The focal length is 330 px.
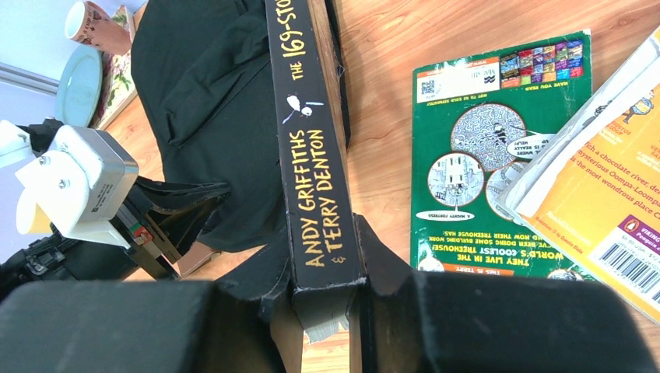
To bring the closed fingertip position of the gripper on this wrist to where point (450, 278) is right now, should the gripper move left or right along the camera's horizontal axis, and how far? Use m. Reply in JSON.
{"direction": "right", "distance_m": 0.020}

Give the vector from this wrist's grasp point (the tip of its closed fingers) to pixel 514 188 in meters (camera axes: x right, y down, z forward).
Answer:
(0.129, -0.015, 0.069)

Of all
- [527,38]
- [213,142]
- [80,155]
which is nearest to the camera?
[80,155]

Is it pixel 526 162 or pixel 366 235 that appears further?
pixel 526 162

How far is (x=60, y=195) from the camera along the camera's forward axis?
6.75 inches

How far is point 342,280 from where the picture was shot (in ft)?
0.286

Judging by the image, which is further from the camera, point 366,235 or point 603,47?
point 603,47

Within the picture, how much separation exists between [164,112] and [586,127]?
47.3 centimetres

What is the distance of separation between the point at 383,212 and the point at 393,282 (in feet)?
0.837

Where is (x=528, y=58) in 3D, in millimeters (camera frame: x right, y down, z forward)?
(154, -96, 253)

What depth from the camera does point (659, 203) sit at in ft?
0.645

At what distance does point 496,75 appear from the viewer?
0.264 metres

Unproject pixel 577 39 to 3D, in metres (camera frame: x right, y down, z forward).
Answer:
(0.179, -0.104, 0.236)

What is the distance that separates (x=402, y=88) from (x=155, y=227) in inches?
10.04

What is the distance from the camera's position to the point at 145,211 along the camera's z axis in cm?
23.0

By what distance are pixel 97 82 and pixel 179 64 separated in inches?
12.21

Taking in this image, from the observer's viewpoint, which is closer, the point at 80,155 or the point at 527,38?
the point at 80,155

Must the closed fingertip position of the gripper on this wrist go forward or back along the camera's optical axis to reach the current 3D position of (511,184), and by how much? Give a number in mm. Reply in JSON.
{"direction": "forward", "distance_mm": 75}

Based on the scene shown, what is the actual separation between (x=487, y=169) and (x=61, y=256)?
310 mm

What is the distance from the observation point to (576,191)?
210mm

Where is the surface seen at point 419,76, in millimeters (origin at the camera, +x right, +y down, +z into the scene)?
(84, -98, 301)

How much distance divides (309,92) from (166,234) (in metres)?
0.213

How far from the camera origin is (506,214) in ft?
0.813

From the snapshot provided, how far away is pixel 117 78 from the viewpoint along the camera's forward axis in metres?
0.659

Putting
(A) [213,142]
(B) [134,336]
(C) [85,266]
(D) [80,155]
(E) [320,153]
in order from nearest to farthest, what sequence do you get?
(B) [134,336], (E) [320,153], (D) [80,155], (C) [85,266], (A) [213,142]

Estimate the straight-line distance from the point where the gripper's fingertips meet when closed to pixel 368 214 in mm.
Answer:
195

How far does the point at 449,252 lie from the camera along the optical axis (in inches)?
10.55
